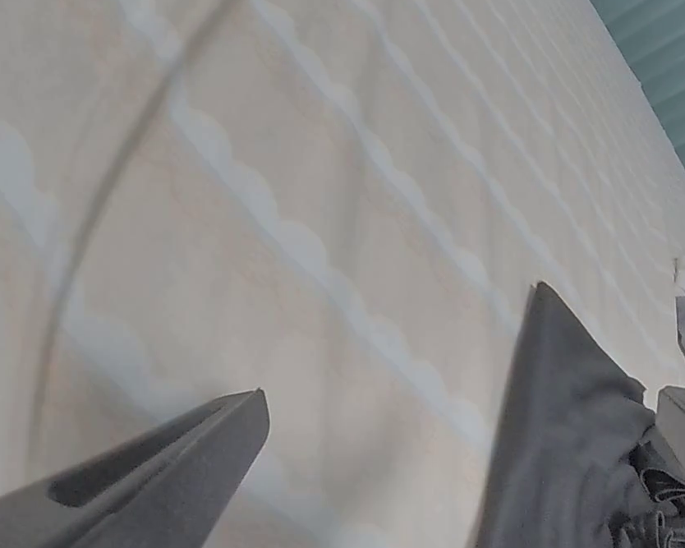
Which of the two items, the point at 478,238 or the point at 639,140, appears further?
the point at 639,140

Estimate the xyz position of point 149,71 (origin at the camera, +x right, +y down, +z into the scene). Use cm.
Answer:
(-8.0, -7.5, 15.6)

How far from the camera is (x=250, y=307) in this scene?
16.1 cm

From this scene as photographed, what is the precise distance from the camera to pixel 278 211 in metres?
0.178

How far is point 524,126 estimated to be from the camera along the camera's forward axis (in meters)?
0.340

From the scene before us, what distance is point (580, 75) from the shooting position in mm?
527

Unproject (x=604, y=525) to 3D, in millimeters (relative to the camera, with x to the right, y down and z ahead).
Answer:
(154, 172, 225)

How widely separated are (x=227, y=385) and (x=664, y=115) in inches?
69.79

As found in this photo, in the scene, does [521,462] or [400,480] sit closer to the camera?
[400,480]

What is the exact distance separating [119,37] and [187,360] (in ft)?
0.405

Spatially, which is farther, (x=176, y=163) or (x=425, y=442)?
(x=425, y=442)

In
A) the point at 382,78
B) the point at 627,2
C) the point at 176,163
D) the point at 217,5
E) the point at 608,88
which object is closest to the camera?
the point at 176,163

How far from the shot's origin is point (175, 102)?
161mm

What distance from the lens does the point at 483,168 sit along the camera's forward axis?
27.9 cm

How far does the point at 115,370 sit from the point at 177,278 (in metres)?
0.036

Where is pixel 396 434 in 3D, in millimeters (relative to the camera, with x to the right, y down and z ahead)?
(21, 69, 182)

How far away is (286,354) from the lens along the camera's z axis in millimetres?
164

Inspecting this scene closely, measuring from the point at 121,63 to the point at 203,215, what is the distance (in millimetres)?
67

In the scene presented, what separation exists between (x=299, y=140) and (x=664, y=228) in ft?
2.195

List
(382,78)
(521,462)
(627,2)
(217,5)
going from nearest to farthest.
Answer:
(217,5) → (521,462) → (382,78) → (627,2)

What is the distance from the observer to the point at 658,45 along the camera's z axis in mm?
1087

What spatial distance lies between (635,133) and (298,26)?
0.777 meters

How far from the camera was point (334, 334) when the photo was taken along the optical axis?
0.585ft
